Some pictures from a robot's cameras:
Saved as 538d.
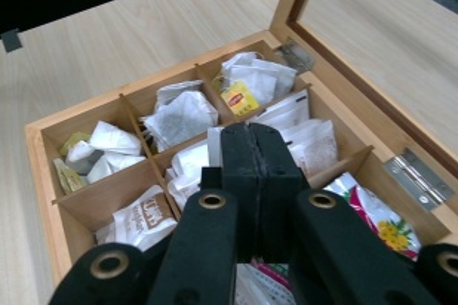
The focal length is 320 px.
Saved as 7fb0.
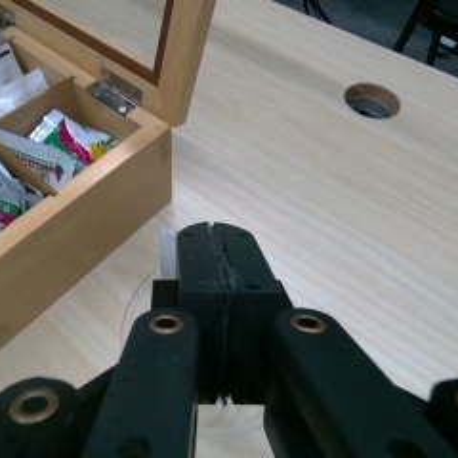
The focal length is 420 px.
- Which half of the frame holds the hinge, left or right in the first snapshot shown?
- Right
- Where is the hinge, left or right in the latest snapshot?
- Left
